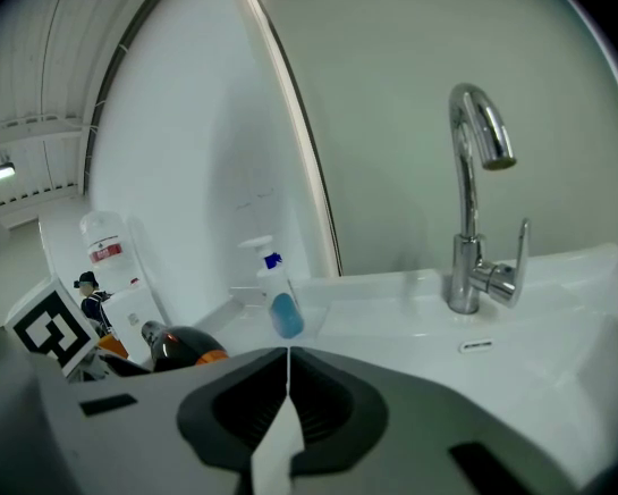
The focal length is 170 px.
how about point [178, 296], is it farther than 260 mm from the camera Yep.
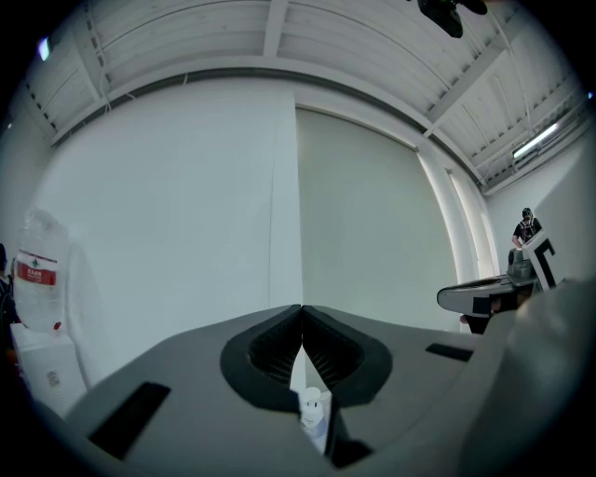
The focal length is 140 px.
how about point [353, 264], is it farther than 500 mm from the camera Yep.
